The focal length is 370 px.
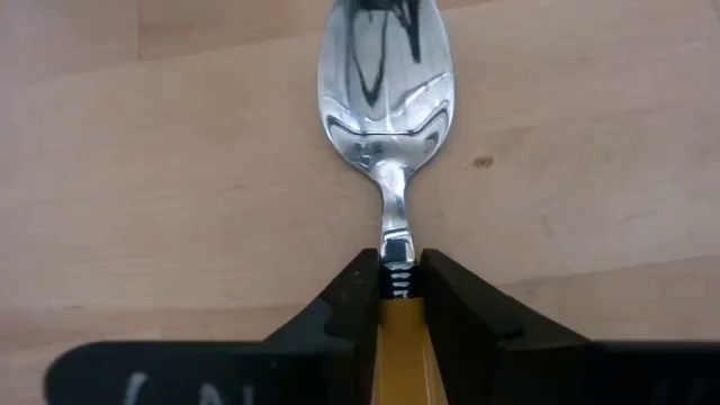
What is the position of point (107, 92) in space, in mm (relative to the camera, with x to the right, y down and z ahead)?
(-79, -35, 111)

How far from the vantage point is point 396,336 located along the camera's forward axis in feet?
0.313

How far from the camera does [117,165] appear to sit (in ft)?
0.352

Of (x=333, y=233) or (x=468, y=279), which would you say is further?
(x=333, y=233)

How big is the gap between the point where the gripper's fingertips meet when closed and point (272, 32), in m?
0.082

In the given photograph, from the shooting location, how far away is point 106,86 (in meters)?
0.111

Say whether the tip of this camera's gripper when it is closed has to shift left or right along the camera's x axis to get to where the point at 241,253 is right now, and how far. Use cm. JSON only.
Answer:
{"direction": "left", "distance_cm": 4.4}

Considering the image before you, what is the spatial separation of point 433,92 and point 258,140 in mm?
52

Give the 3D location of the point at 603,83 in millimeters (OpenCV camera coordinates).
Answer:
(67, -34, 100)

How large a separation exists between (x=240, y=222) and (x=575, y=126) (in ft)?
0.318

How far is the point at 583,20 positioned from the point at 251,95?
3.87 inches

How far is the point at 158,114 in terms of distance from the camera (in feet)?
0.358

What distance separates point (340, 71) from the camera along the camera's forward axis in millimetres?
105

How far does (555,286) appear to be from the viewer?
93mm

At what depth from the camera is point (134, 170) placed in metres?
0.107

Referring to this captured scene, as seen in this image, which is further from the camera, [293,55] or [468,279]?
[293,55]

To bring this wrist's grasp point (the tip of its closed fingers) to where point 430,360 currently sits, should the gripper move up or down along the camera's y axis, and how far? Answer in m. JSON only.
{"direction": "down", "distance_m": 0.021}

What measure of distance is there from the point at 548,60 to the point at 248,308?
10.9 cm

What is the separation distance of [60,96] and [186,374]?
119 millimetres

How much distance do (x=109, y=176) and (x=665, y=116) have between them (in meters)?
0.158

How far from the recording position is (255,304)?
0.100m

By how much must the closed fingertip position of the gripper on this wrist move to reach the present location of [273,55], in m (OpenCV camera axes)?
(-0.037, -0.065, 0.000)

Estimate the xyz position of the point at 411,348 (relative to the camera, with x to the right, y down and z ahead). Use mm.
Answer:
(13, 37, 95)

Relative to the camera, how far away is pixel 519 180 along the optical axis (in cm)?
9.9
